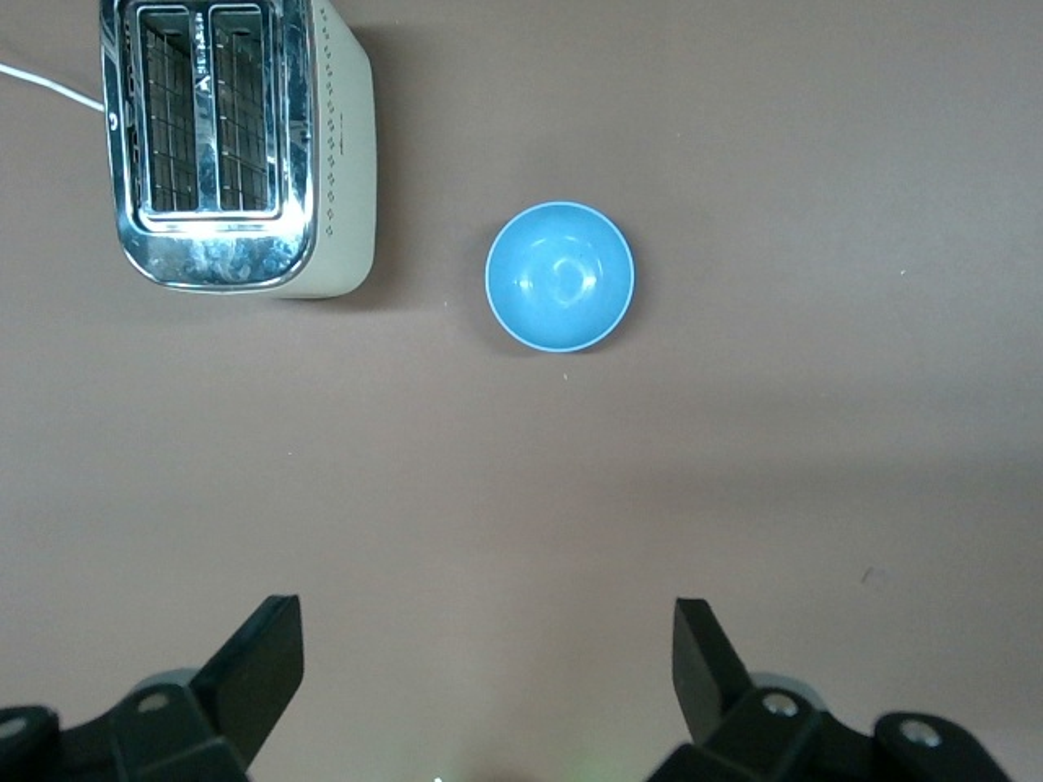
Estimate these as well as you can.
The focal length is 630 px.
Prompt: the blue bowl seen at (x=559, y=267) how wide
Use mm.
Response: It's about 137 millimeters across.

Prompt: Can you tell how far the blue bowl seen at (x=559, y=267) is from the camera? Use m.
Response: Looks like 0.609 meters.

